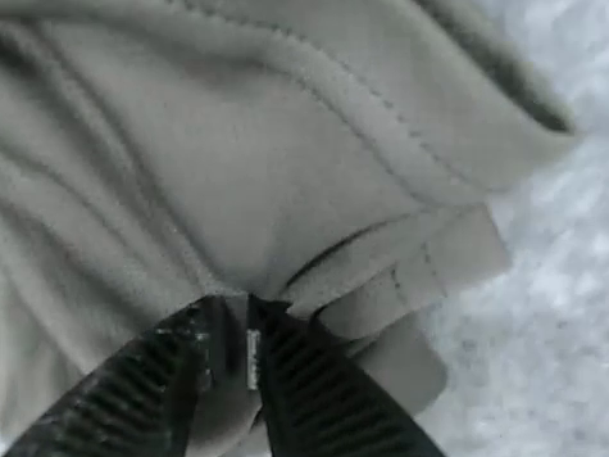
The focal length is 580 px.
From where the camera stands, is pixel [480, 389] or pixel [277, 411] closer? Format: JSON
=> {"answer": "pixel [277, 411]"}
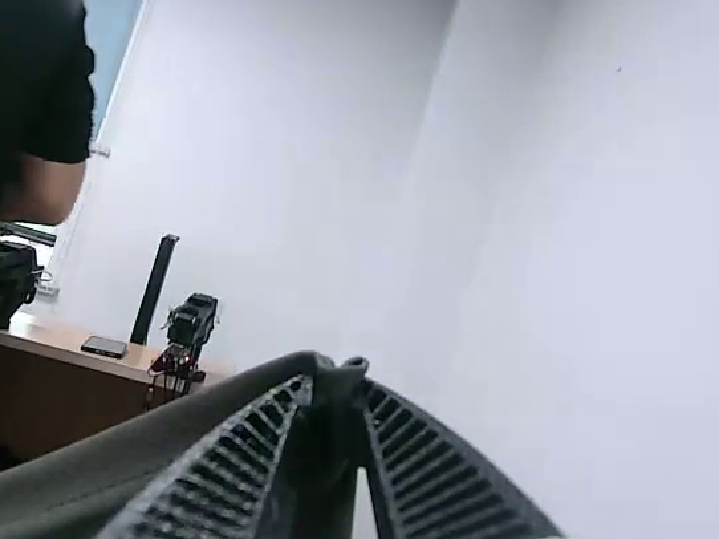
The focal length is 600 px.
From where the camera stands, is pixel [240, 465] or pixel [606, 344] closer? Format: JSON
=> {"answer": "pixel [240, 465]"}
